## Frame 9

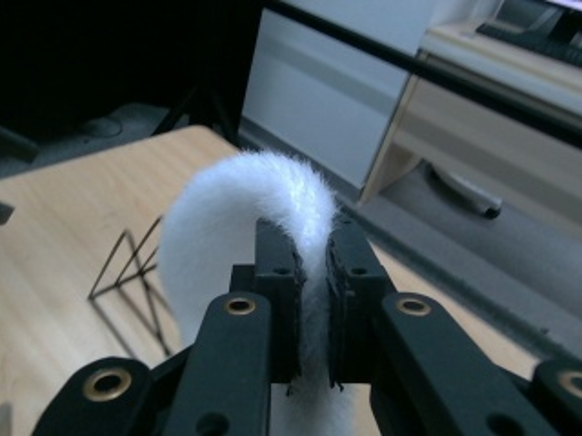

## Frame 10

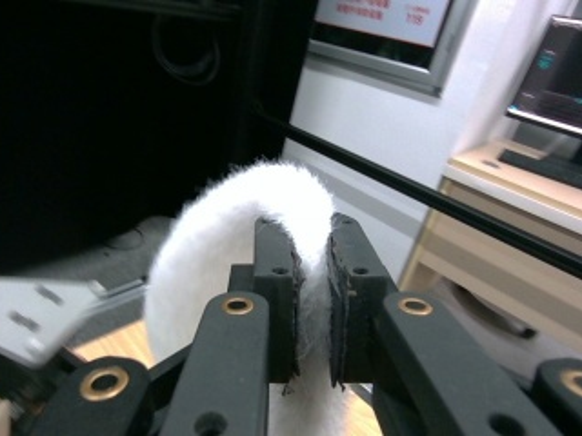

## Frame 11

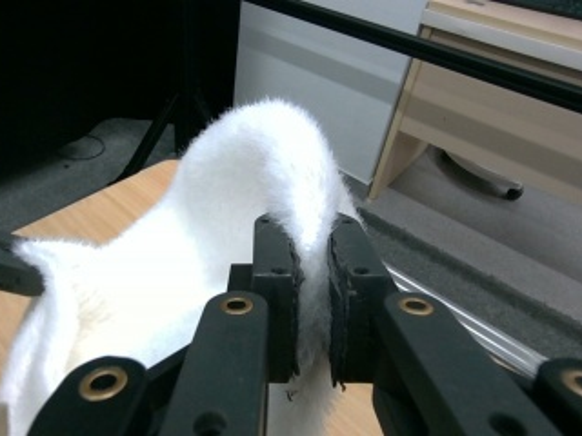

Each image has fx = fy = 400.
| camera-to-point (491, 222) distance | 158 centimeters |
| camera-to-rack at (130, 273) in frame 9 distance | 47 centimeters |
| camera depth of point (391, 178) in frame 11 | 169 centimeters |
